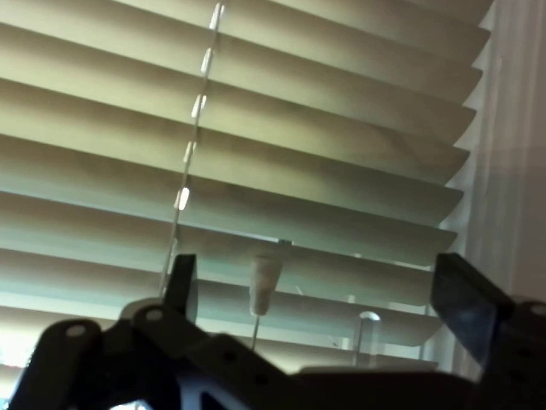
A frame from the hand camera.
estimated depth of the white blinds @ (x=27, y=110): 15.9 centimetres
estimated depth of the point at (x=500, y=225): 21.5 centimetres
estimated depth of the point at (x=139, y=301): 16.7 centimetres
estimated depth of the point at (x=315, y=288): 19.5 centimetres
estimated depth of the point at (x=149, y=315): 11.1 centimetres
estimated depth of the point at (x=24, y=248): 15.5 centimetres
